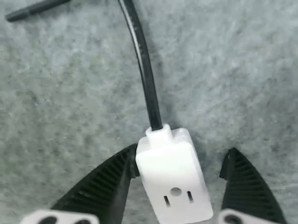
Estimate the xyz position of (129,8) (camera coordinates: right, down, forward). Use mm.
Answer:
(-11, -49, 99)

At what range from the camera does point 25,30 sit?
0.114 meters

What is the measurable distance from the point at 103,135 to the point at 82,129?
0.014 m

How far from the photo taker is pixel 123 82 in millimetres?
123

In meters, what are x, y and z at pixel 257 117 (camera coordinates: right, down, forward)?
(0.062, 0.002, 0.126)

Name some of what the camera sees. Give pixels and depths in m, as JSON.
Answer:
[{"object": "socket", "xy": [173, 187], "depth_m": 0.130}]

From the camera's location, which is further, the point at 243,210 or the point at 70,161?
the point at 70,161

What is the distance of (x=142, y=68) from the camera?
0.106m

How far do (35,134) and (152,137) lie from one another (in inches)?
3.23

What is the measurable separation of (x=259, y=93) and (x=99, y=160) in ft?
0.365

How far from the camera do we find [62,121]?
0.136 meters

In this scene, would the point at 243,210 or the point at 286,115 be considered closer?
the point at 243,210

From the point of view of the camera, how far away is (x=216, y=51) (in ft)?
0.366

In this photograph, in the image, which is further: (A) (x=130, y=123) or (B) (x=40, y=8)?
(A) (x=130, y=123)

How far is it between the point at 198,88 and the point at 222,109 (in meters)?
0.020

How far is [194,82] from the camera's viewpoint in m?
0.119

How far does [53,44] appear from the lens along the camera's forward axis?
0.116 meters

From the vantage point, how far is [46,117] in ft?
0.445
